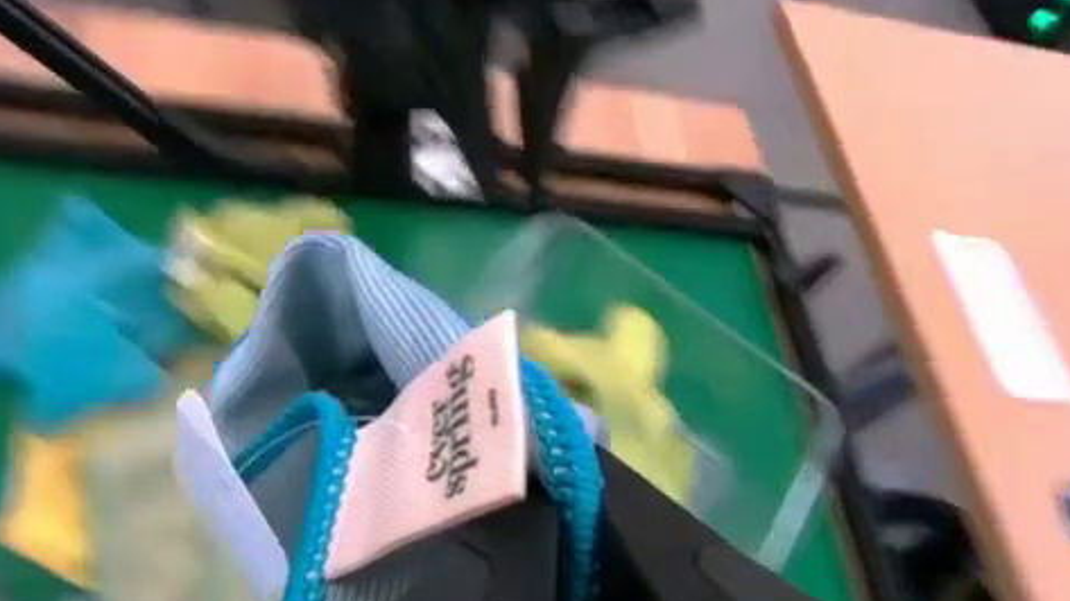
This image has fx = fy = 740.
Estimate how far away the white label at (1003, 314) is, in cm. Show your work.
Actual size: about 18.0 cm
Edges: (965, 239), (1046, 400)
Size in pixels = sqrt((1046 - 965)^2 + (400 - 239)^2) = 180 px
Distance from the camera = focal length * actual size / size in pixels = 740 * 18.0 / 180 = 74.0 cm
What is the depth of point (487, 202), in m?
0.643
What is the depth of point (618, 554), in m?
0.075
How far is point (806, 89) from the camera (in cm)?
83.0
